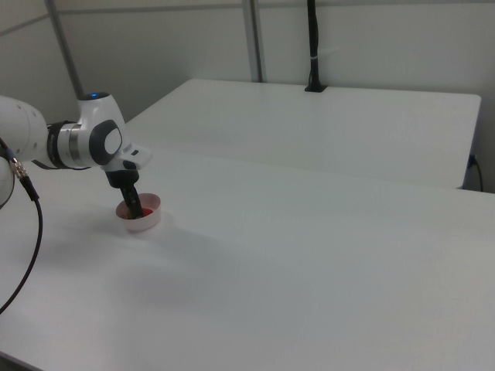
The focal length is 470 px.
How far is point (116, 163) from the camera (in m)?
1.103
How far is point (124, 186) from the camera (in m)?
1.152
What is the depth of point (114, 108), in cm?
106.1
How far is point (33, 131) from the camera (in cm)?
77.0
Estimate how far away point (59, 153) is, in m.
0.995
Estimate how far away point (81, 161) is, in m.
0.999
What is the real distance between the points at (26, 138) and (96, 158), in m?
0.241
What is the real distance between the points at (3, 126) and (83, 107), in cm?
32.6
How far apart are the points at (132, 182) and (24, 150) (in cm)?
40.3
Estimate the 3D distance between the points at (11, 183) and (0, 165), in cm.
3.4
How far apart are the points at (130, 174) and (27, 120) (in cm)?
40.3
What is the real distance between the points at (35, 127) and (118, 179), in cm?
37.6
